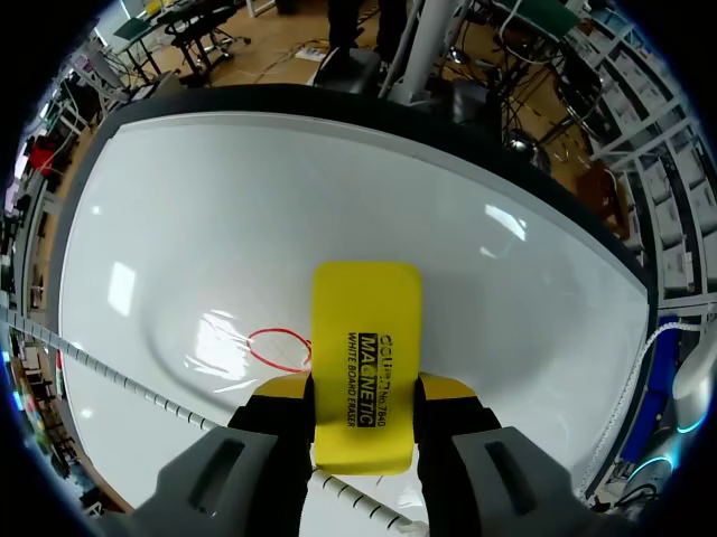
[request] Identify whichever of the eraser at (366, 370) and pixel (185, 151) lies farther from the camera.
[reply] Pixel (185, 151).
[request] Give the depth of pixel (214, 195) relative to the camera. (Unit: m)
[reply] Roughly 0.137 meters.
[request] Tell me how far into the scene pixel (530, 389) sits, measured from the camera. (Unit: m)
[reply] Roughly 0.135 meters.
